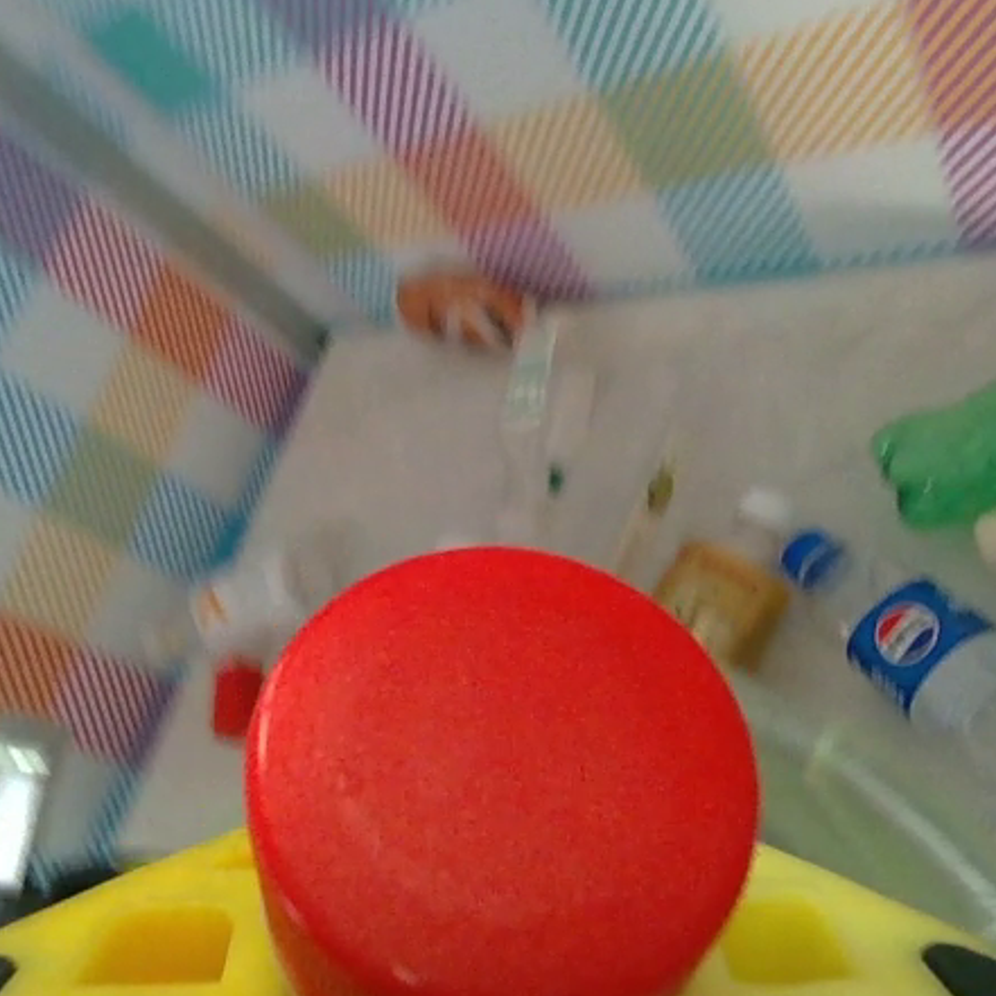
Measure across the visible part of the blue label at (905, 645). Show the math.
Physical span ≈ 4.9 cm
Edge pixels: (872, 679), (950, 601)
Span in the image = √((950 - 872)² + (679 - 601)²) = 110 px
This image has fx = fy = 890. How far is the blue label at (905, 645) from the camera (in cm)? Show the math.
Distance = focal length · physical span / span in the image = 890 · 4.9 / 110 = 39.6 cm
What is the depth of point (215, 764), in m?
0.716
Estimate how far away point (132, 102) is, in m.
0.695
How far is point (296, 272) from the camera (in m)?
0.852
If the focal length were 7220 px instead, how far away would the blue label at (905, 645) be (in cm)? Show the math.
Distance = focal length · physical span / span in the image = 7220 · 4.9 / 110 = 321.6 cm
